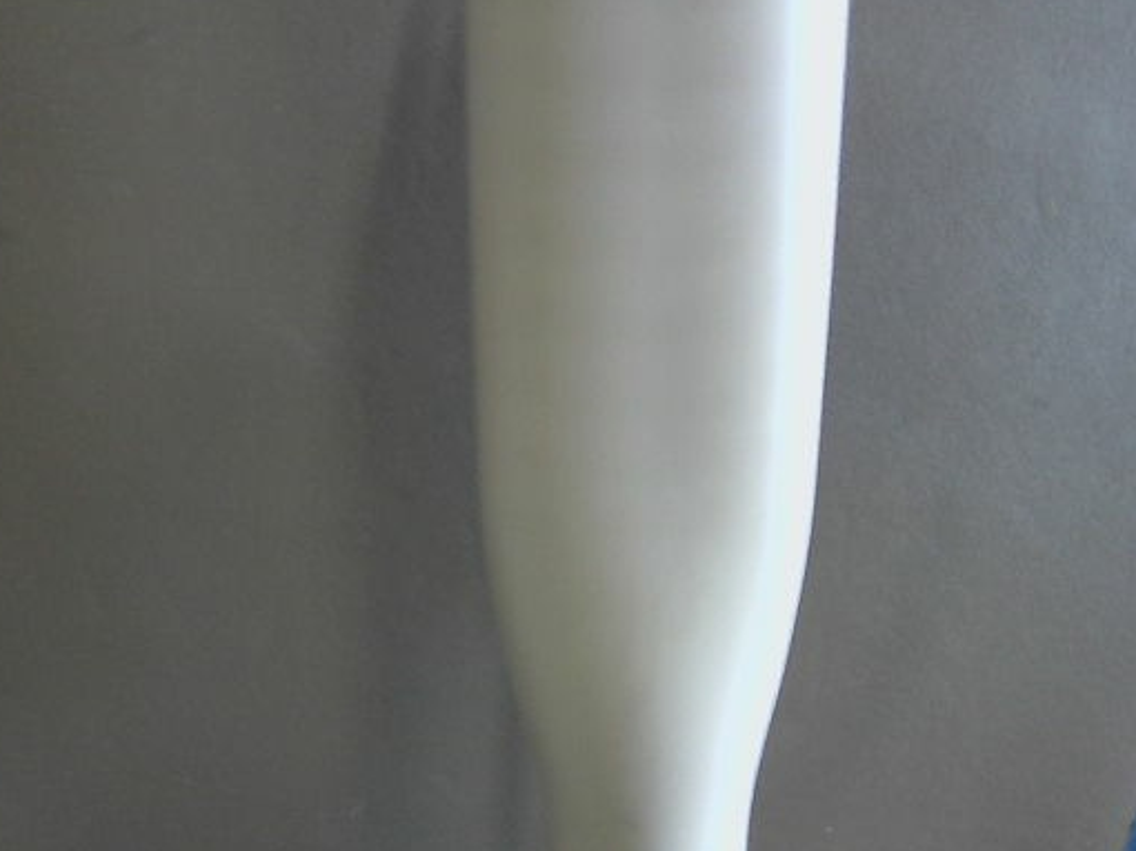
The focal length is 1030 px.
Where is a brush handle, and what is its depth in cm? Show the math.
Location: (656, 56)
Edges: (481, 451), (816, 451)
Apparent size = 816 - 481 = 335 px
Actual size: about 4.2 cm
Depth = focal length * actual size / apparent size = 1030 * 4.2 / 335 = 12.9 cm
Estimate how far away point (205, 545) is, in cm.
22.1
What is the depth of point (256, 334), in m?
0.214
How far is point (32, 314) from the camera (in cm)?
21.0
